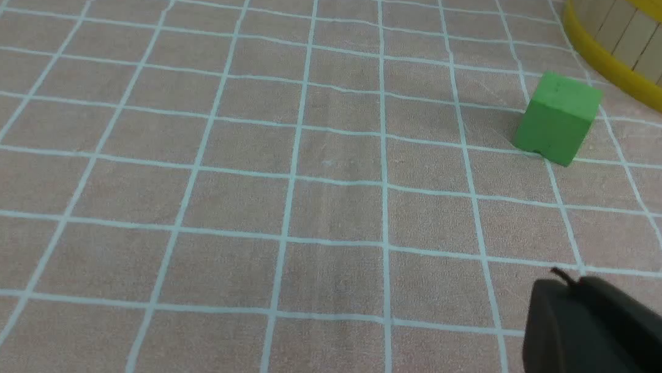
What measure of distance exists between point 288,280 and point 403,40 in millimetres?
213

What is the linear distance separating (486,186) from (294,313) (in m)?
0.130

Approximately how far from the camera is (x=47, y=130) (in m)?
0.287

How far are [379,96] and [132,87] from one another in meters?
0.144

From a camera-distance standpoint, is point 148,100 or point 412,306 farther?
point 148,100

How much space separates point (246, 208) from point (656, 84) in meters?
0.282

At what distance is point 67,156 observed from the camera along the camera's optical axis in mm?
277

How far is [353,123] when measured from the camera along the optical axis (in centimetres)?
31.9

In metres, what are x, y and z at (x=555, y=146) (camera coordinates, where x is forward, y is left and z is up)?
(0.310, -0.128, 0.023)

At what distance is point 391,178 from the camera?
0.958 ft

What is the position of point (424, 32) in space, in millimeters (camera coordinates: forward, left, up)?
(396, -68, 111)

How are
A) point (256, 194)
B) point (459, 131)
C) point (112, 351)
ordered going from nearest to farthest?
point (112, 351) → point (256, 194) → point (459, 131)

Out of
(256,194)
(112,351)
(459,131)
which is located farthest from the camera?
(459,131)

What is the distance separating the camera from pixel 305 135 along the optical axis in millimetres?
307

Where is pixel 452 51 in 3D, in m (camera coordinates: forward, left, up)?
(0.384, -0.085, 0.094)

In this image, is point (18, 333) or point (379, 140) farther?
point (379, 140)

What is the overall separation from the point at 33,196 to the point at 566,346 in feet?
0.798

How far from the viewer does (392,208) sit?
0.278 metres

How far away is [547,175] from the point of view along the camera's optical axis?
0.308 metres

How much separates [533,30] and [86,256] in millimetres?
346

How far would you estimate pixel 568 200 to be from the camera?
0.297 m

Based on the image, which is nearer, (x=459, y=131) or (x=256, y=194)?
(x=256, y=194)

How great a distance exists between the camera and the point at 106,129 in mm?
292
